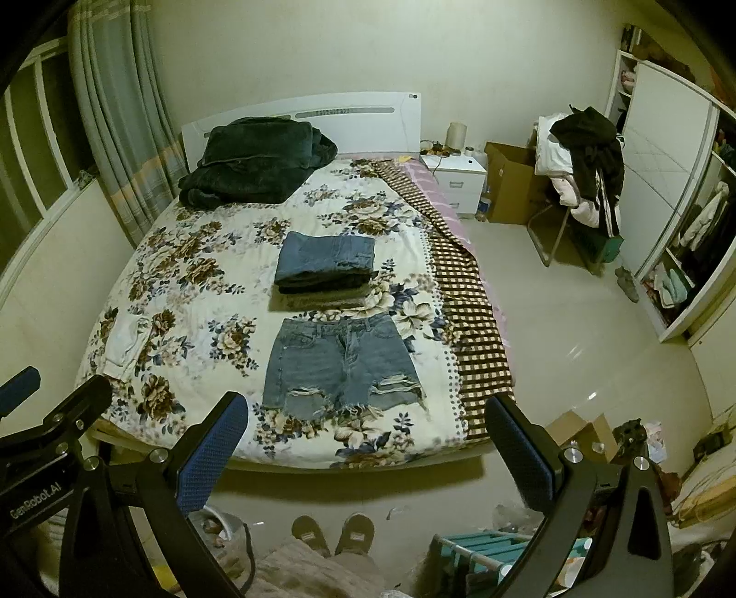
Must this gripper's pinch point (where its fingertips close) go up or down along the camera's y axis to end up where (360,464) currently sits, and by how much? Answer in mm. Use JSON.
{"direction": "down", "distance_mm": 428}

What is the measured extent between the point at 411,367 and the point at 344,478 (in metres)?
0.642

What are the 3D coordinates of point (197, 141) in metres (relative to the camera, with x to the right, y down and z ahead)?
(-1.444, -1.460, 1.779)

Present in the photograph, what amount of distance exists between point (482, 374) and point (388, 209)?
0.980 m

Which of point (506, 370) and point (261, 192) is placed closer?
point (506, 370)

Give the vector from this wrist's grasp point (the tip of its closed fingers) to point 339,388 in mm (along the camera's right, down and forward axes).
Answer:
(-84, 200, 727)

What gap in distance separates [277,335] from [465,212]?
77.23 inches

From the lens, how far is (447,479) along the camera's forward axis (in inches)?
42.71

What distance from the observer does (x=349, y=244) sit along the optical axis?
38.27 inches

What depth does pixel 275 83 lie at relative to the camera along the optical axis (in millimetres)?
1552

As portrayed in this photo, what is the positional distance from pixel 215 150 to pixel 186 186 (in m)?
0.312

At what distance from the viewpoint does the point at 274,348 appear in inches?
36.81

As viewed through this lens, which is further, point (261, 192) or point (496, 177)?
point (496, 177)

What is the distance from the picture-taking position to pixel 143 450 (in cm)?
75.2

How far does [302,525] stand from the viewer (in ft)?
3.133

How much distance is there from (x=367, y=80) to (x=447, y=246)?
60.97 inches

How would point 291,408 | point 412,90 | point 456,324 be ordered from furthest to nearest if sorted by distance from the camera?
point 412,90
point 456,324
point 291,408

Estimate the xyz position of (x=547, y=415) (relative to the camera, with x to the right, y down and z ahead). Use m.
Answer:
(0.975, 0.554, 1.229)

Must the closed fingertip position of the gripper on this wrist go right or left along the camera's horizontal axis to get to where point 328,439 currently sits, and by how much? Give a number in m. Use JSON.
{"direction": "left", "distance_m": 0.113}

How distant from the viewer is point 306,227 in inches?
53.24

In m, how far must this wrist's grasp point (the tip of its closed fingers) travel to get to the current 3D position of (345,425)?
0.744

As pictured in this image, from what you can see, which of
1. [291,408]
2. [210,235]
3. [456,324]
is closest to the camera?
[291,408]

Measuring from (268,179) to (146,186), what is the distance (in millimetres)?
1078

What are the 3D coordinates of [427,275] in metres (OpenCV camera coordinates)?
(0.247, -0.148, 1.118)

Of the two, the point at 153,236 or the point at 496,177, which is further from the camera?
the point at 496,177

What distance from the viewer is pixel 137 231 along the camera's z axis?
148.3 cm

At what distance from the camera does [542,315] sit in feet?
5.442
